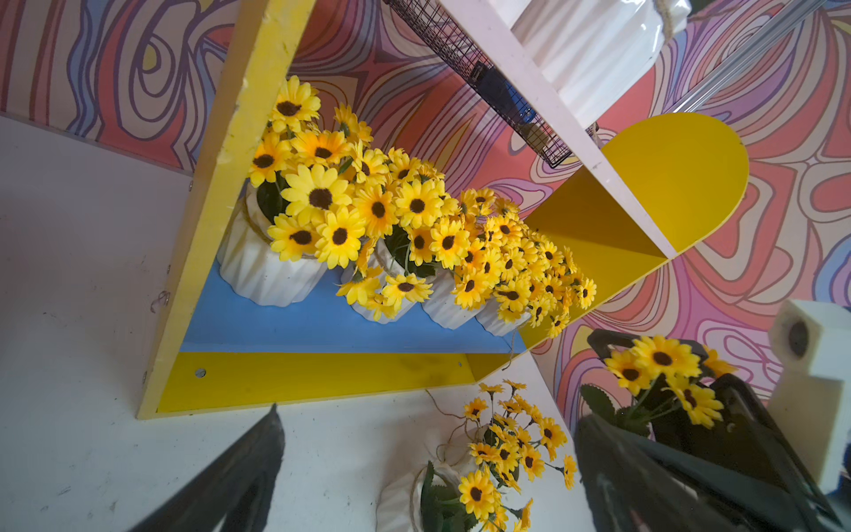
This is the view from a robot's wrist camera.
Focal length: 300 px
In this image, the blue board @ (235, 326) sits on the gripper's left.
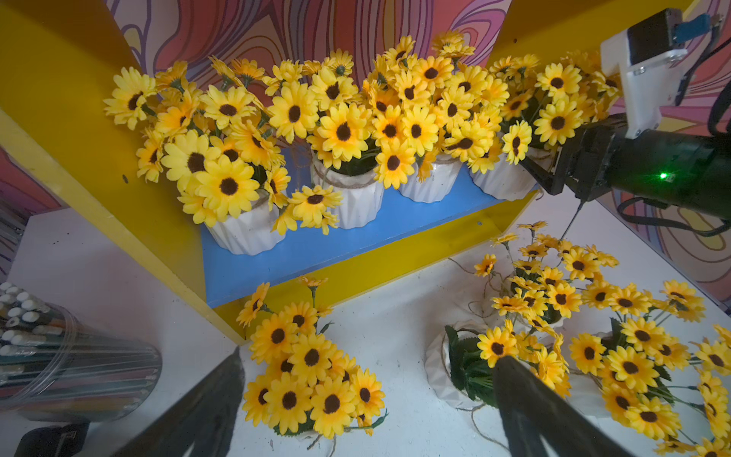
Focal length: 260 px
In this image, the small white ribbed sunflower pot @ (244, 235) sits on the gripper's left.
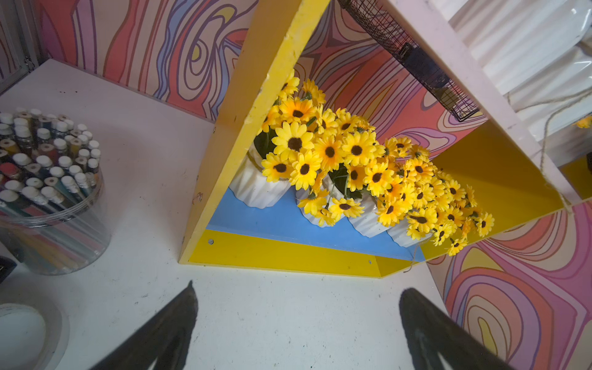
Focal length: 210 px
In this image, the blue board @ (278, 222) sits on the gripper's left.
